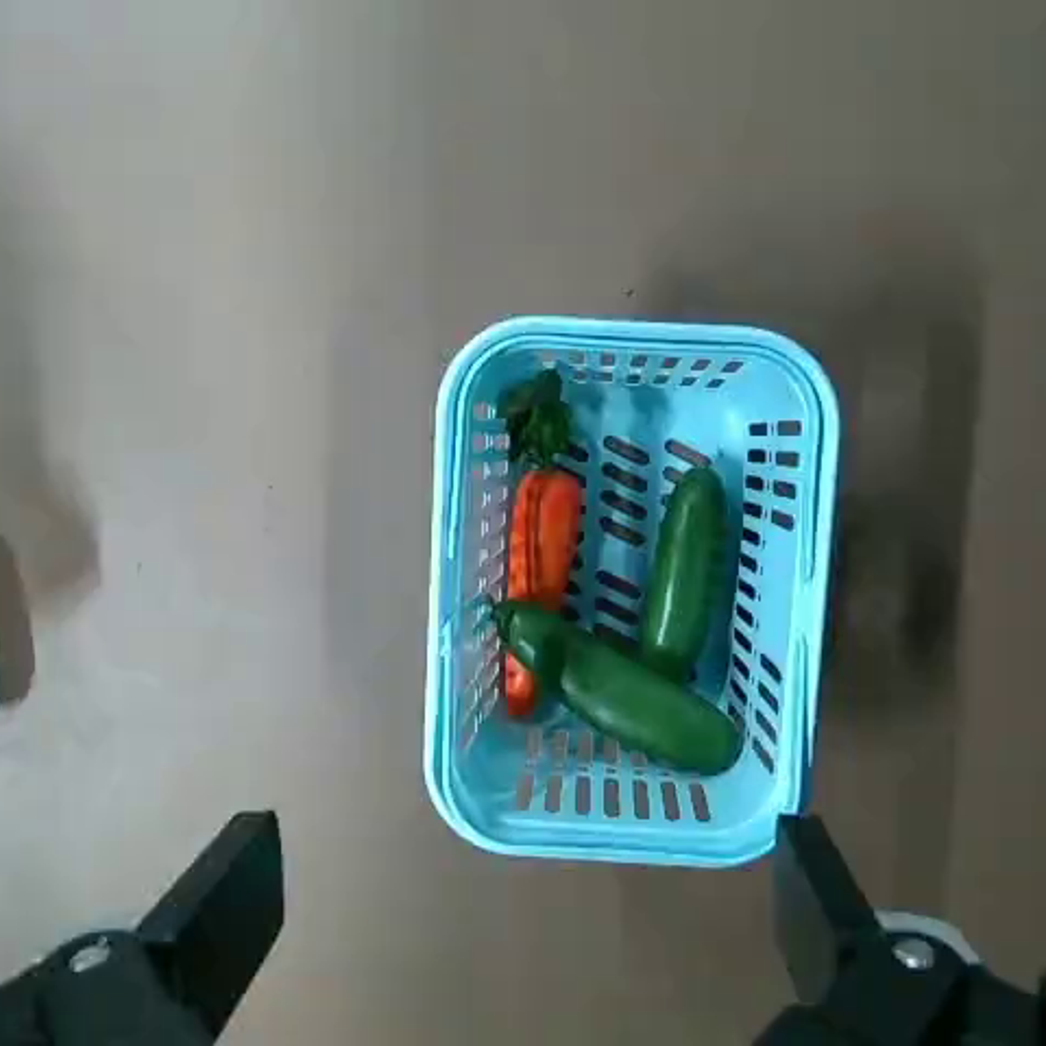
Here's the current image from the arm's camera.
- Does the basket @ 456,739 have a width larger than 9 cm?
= Yes
